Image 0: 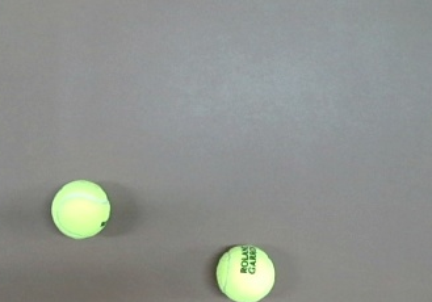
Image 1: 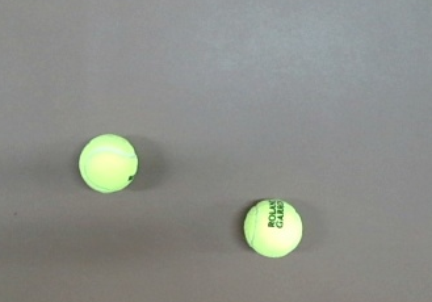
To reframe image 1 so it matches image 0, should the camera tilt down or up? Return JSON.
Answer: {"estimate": "up"}
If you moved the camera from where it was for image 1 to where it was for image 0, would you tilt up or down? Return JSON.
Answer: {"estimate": "up"}
